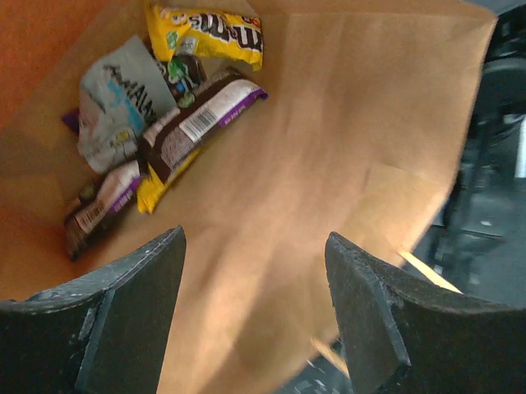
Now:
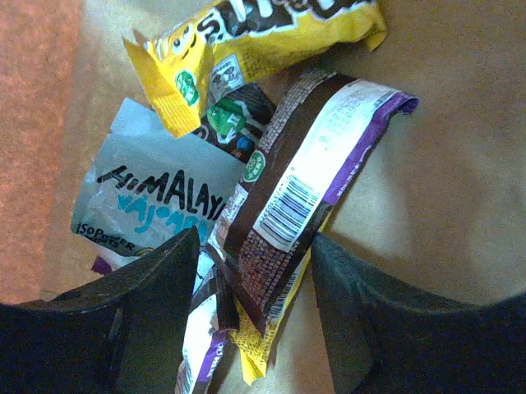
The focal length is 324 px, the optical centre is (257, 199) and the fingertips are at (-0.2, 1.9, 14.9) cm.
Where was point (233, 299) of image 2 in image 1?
[147, 164]
